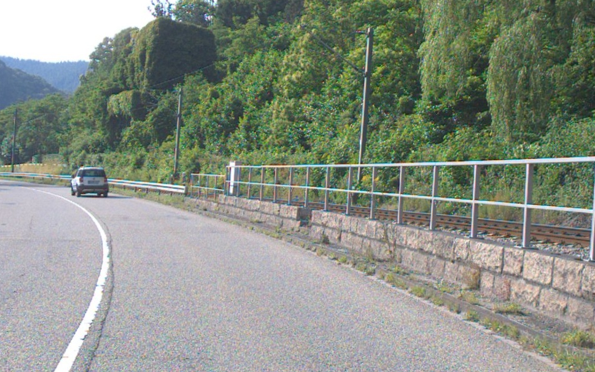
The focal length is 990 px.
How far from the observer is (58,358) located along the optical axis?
8.34m

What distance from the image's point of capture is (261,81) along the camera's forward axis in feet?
234

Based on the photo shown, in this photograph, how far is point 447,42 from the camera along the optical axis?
38213mm

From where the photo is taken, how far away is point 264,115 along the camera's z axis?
2734 inches

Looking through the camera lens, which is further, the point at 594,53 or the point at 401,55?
the point at 401,55

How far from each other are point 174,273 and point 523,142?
74.1ft

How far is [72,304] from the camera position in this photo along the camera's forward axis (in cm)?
1182

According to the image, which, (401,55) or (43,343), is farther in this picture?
(401,55)

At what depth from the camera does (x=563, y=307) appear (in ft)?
34.8

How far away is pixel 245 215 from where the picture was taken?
1298 inches

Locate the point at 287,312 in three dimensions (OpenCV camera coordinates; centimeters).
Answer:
(-12, 138, 1134)

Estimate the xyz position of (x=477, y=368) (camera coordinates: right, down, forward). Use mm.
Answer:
(1478, 1428, 8233)

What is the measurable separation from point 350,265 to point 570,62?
72.2ft

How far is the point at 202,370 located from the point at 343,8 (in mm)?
57395

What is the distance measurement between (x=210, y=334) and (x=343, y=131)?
41245 millimetres

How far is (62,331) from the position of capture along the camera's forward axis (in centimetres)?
979

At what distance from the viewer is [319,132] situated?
59043 millimetres

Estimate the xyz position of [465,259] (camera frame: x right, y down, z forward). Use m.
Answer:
(2.27, 0.95, 13.53)

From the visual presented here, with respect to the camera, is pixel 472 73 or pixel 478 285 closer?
pixel 478 285

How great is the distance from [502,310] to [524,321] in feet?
2.34

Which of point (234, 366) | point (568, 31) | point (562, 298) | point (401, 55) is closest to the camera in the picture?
point (234, 366)

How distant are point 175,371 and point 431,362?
219 cm

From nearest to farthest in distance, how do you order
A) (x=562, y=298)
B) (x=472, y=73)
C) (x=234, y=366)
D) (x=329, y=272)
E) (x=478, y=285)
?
(x=234, y=366)
(x=562, y=298)
(x=478, y=285)
(x=329, y=272)
(x=472, y=73)
